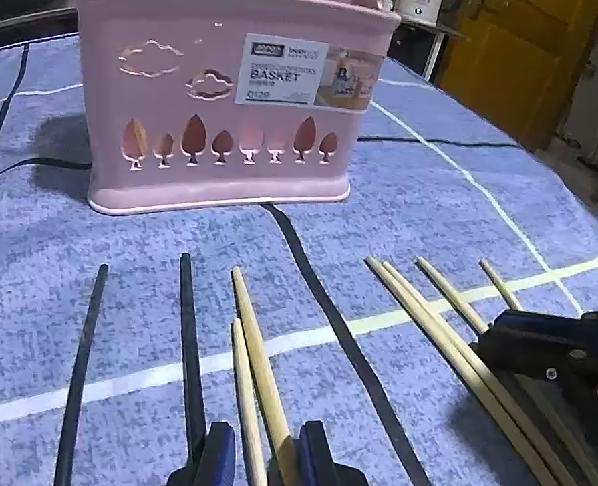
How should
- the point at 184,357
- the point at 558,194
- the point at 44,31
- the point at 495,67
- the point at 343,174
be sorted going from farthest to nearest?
the point at 495,67 → the point at 44,31 → the point at 558,194 → the point at 343,174 → the point at 184,357

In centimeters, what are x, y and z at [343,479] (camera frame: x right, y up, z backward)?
(1.1, -5.4, -8.4)

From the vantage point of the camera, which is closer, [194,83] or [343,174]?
[194,83]

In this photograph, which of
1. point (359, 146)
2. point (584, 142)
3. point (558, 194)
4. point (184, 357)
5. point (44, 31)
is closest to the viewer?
point (184, 357)

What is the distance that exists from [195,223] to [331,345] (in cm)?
8.6

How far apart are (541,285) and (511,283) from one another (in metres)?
0.028

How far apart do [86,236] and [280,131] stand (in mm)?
105

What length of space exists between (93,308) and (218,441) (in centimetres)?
7.9

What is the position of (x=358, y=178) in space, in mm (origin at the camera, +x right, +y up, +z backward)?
(37, 42, -257)

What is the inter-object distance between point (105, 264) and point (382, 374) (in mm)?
122

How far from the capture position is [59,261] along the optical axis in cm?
15.6

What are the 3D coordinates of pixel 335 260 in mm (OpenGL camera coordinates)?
(17, -8, -193)

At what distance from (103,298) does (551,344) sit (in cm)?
18.1

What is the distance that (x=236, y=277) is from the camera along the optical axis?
0.170 m

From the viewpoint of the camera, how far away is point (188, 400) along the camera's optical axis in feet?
0.410

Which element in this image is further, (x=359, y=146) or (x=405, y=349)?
(x=359, y=146)

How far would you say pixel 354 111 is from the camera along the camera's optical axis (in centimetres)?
20.3

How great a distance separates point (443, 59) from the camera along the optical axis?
134.5 centimetres

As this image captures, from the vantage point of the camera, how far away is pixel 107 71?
0.486 ft

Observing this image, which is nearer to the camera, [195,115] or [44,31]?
[195,115]

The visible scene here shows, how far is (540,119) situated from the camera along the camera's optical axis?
5.760 ft

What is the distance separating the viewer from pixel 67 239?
16.7cm

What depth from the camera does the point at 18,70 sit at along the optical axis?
33.7 centimetres
